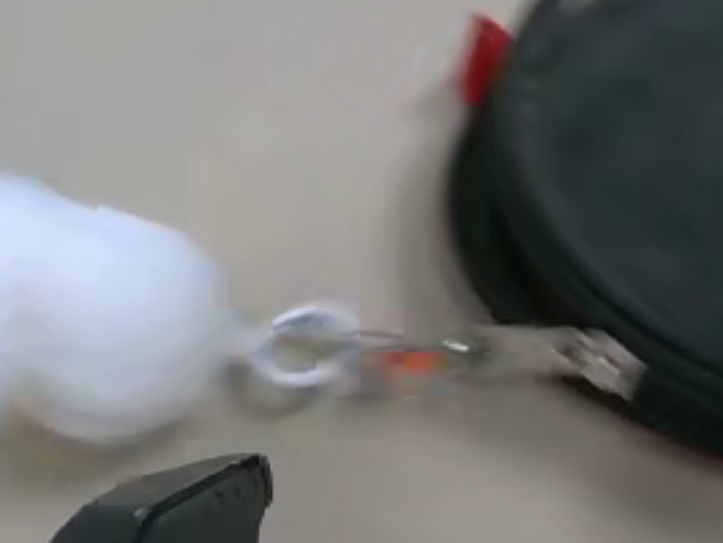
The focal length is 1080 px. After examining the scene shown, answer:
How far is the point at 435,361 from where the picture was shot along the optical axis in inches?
8.32

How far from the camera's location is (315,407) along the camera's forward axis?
0.21m

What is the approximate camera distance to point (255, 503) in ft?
0.33

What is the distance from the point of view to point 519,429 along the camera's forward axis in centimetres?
19.8

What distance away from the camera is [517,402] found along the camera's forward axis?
0.664ft

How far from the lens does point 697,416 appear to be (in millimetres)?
182

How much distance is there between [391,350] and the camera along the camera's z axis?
0.21m

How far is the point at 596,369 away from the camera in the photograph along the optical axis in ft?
0.64

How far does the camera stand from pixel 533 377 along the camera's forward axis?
206mm
